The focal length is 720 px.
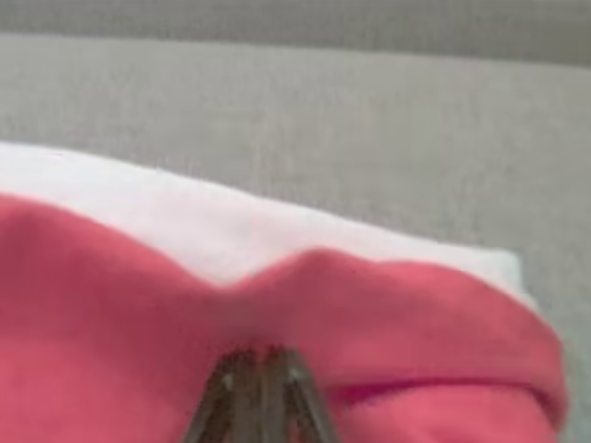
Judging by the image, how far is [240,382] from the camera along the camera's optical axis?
94mm

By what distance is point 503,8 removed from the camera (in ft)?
1.309

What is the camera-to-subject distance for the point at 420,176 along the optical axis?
0.190 meters

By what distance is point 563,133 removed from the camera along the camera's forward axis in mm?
217

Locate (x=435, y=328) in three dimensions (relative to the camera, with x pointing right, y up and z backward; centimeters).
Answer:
(2.0, -1.6, -10.5)

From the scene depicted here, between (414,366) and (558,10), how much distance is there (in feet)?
1.138

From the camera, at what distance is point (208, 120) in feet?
0.674

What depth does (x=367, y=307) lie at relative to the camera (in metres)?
0.104

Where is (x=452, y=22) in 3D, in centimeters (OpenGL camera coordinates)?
(8.1, 10.1, -39.6)

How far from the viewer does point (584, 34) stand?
1.329 feet

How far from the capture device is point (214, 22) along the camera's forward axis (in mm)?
392

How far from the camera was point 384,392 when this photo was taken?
0.342ft

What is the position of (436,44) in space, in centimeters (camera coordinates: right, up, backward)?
(7.3, 9.1, -39.7)

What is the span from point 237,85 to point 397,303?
134 mm
